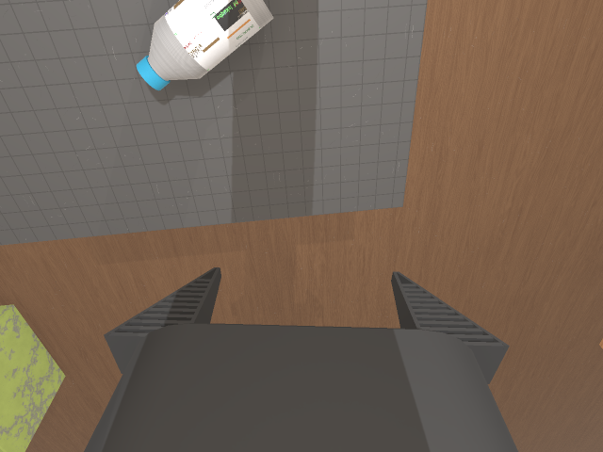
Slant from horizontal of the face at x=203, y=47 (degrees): 22 degrees
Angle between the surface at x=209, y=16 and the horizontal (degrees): 7 degrees
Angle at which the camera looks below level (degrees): 57 degrees
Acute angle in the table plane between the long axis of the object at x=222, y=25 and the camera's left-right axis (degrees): 34 degrees
